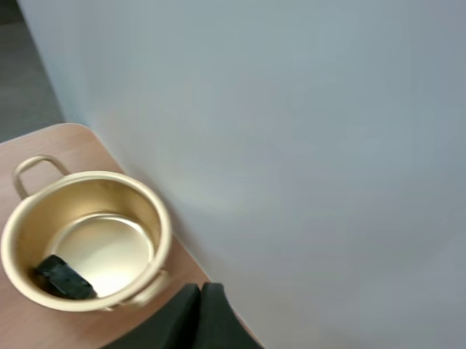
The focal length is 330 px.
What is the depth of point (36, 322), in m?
0.36
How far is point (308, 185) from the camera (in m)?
0.19
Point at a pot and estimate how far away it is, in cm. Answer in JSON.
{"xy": [86, 241], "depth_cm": 41.3}
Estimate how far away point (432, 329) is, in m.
0.17
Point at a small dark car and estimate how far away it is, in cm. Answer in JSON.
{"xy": [64, 278], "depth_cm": 32.6}
